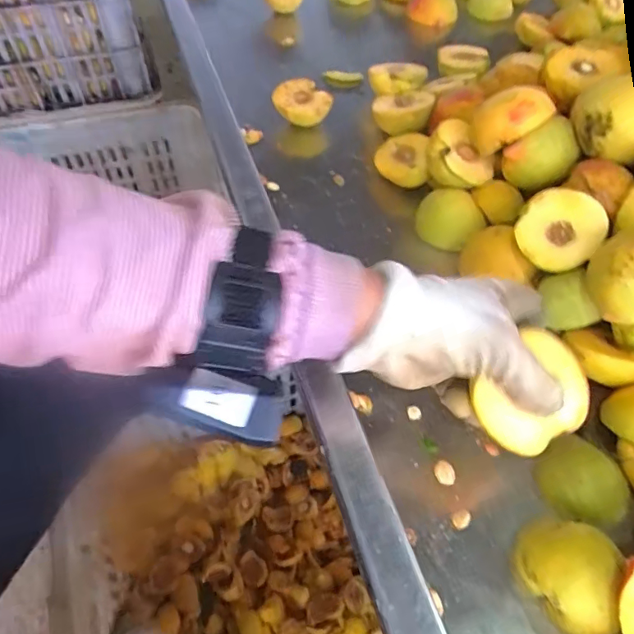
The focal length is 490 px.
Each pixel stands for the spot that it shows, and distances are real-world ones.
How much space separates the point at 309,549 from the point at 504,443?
423mm

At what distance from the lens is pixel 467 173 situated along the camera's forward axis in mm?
478

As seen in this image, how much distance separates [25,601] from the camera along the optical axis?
64.6cm

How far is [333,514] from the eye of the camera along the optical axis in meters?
0.657

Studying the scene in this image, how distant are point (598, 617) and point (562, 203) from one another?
28.2 cm

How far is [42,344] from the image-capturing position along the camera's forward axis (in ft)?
0.697

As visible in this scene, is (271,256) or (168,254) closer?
(168,254)

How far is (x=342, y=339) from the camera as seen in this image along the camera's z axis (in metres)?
0.259

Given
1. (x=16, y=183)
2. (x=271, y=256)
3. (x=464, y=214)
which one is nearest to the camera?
(x=16, y=183)

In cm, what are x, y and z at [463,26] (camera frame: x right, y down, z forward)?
(27.2, -53.9, 90.5)

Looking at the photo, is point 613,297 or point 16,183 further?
point 613,297

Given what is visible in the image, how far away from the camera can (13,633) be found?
0.629m

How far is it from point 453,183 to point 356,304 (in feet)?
0.922

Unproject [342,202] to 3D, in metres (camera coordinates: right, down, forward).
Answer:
(0.028, -0.126, 0.535)

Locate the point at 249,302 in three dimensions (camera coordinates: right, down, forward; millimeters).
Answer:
(-32, -7, 233)

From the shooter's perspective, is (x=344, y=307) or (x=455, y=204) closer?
(x=344, y=307)

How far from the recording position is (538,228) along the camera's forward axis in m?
0.392

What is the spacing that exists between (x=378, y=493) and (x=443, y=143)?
1.105 feet

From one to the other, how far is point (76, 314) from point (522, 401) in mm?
228

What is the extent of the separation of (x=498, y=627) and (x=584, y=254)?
0.881ft

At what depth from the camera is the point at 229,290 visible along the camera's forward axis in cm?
23.1

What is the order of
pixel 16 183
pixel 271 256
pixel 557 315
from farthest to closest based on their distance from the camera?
pixel 557 315 → pixel 271 256 → pixel 16 183

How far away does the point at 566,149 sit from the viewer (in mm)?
434
